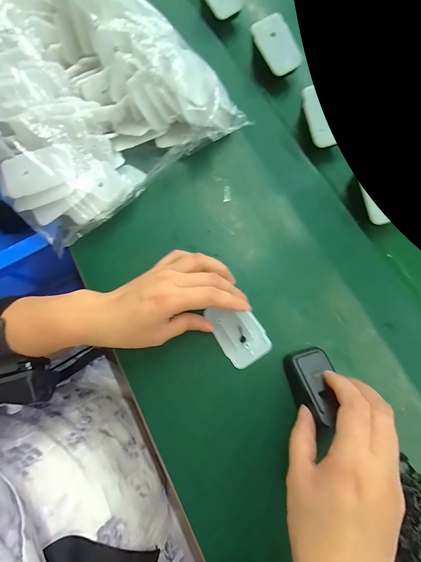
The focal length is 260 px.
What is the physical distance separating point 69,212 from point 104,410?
23.8 cm

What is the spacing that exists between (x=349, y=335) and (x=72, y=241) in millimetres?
311

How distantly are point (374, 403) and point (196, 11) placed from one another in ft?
1.734

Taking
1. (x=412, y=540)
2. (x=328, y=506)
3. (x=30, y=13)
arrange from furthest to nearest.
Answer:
(x=30, y=13) > (x=412, y=540) > (x=328, y=506)

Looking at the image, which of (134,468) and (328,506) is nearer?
(328,506)

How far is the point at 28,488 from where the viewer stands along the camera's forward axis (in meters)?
0.226

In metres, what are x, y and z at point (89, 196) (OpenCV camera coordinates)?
(-0.126, -0.087, 0.266)

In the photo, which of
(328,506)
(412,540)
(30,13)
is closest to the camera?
(328,506)

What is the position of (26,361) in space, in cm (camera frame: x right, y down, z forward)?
(-17.1, 7.5, 24.0)

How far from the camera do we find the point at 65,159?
0.257m

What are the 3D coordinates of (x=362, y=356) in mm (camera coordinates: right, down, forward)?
(150, 74, 253)

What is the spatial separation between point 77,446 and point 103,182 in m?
0.276

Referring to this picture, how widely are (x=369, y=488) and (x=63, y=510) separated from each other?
0.249 m

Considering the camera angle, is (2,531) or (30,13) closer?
(2,531)

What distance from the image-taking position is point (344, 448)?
16.9cm

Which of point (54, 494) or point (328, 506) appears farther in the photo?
point (54, 494)

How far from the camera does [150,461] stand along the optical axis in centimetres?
31.5

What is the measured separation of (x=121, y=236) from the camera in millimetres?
310

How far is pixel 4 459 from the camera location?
24.1 cm

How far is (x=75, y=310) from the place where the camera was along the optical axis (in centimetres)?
23.2

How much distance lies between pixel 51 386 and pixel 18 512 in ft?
0.299

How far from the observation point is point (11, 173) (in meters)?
0.258

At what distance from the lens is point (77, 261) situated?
31.0 cm
